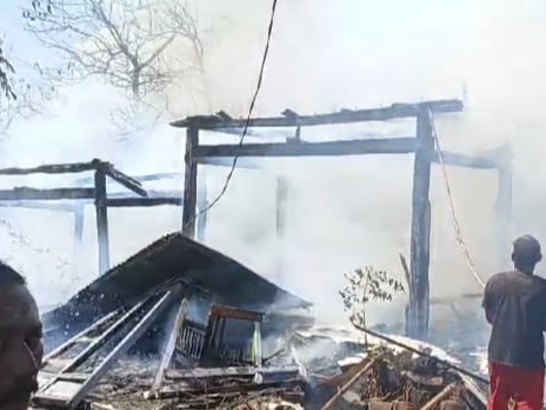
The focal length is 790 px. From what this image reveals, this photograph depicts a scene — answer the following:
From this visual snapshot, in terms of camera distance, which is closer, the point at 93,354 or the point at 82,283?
the point at 93,354

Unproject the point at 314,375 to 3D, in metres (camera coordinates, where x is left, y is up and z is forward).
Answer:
(-0.46, -1.88, 8.72)

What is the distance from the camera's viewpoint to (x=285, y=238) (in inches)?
496

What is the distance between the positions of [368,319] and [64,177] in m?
5.96

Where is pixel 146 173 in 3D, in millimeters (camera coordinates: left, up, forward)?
(2479, 611, 15442)

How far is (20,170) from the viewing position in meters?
12.9

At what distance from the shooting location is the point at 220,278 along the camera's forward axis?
32.6ft

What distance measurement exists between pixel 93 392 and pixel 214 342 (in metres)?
1.75

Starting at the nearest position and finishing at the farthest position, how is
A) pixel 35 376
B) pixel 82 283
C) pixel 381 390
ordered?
pixel 35 376 → pixel 381 390 → pixel 82 283

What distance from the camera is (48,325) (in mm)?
11043

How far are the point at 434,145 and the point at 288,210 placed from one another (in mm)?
5344

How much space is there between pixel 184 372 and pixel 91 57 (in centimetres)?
1541

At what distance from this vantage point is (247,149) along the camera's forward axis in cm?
1027

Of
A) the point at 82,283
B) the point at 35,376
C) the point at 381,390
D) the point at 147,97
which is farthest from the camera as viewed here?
the point at 147,97

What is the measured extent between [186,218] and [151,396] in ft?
12.2

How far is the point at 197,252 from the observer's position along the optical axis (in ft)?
30.2

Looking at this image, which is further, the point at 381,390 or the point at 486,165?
the point at 486,165

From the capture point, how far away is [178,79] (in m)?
22.2

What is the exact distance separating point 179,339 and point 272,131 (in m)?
3.65

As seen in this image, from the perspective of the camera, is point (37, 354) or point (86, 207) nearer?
point (37, 354)

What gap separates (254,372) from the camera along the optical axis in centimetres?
845

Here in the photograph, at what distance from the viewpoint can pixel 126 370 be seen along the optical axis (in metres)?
9.20

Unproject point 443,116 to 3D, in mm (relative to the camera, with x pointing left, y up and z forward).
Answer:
(-1875, 980, 8673)
